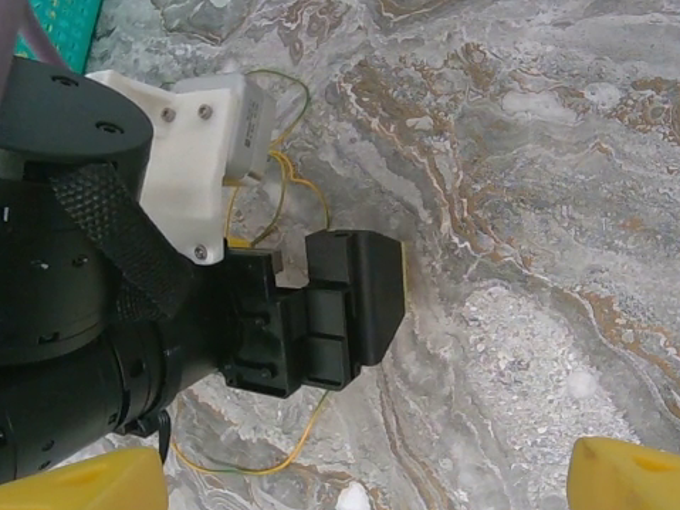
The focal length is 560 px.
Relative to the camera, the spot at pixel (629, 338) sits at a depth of 232 mm.
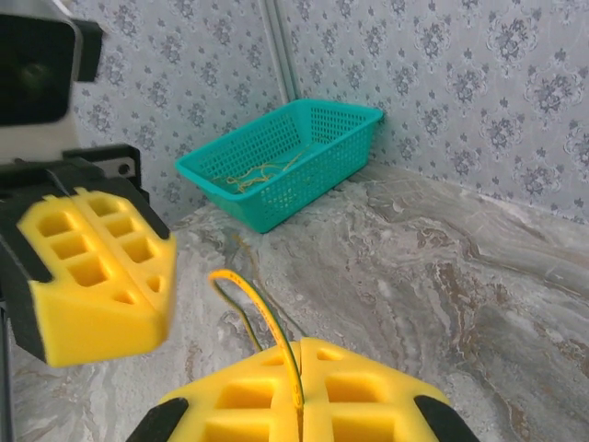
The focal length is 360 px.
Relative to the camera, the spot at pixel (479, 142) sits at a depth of 565 mm.
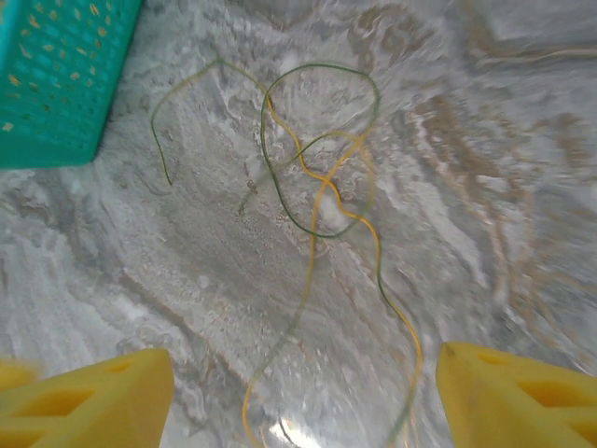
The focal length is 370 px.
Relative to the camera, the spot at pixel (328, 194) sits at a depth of 243 mm.
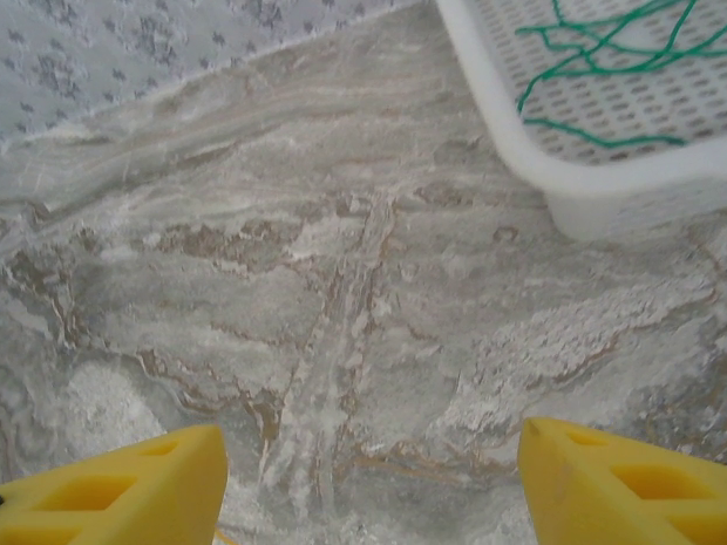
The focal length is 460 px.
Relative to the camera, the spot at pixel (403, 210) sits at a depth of 306 mm.
